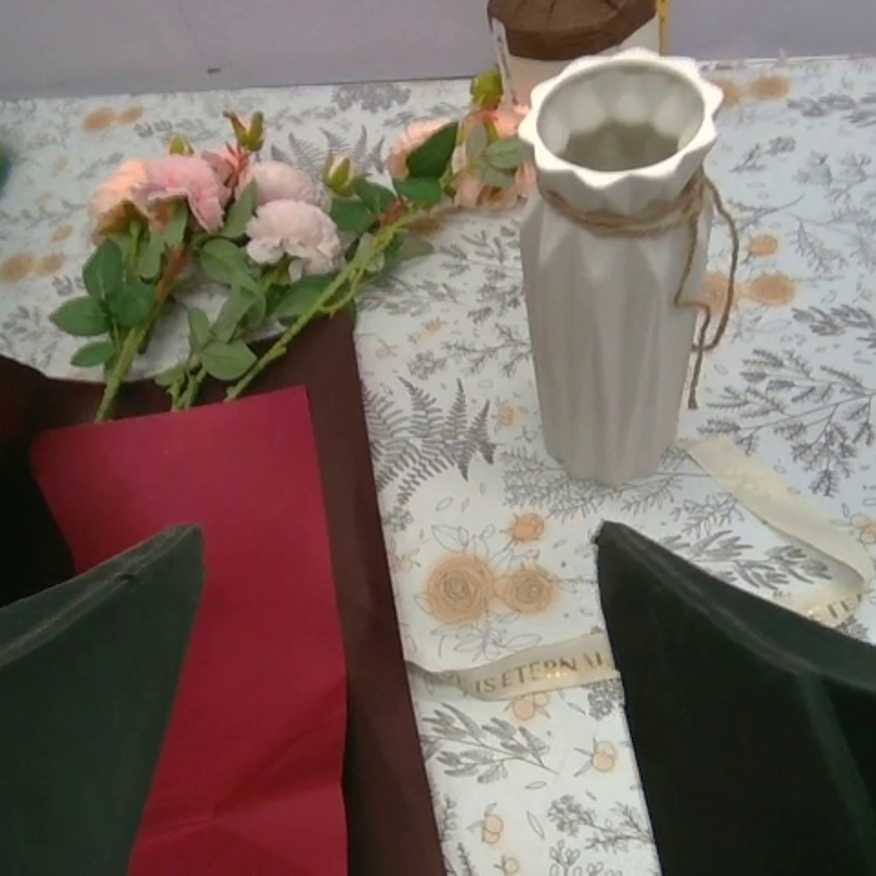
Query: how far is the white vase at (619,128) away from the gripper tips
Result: 218 mm
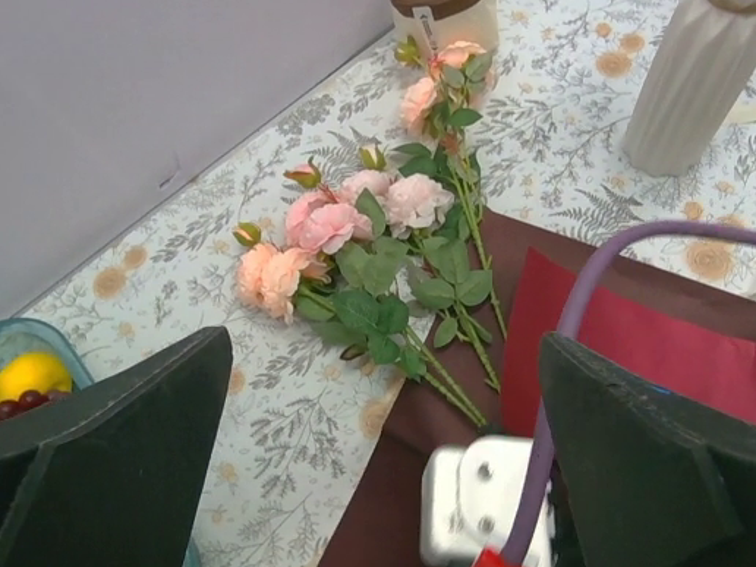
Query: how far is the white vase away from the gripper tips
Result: 438 mm
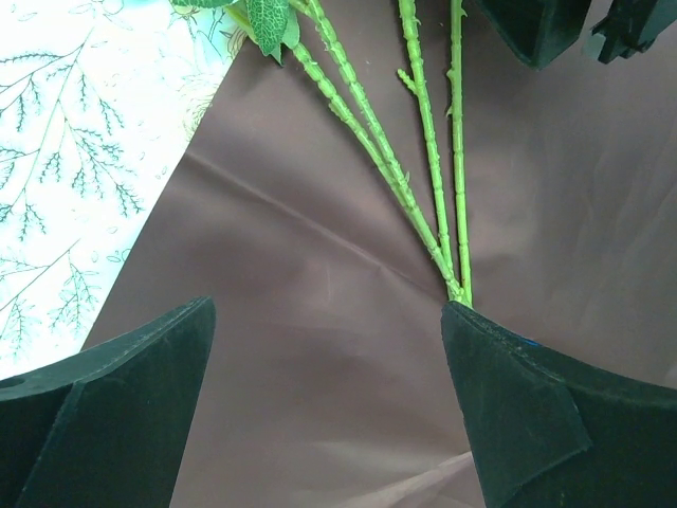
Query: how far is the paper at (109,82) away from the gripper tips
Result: 153 mm
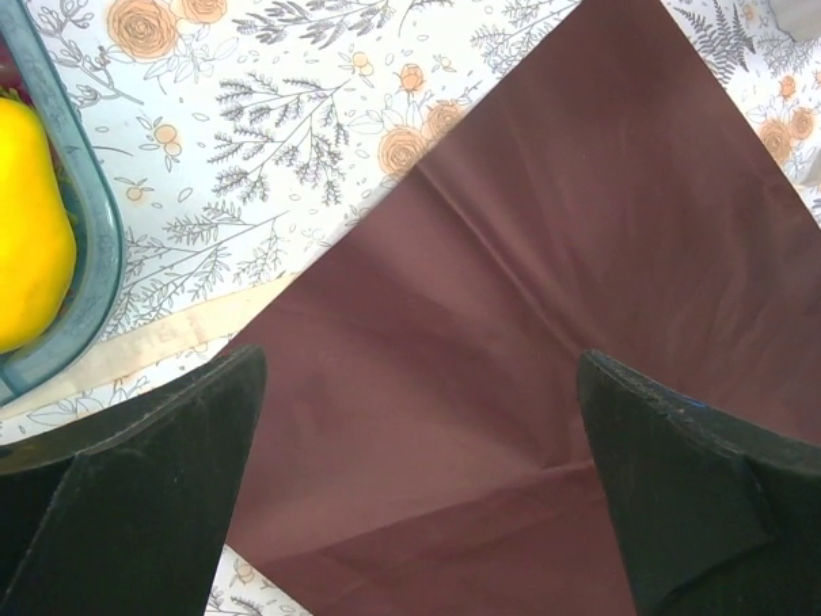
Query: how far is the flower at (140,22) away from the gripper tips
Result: 310 mm
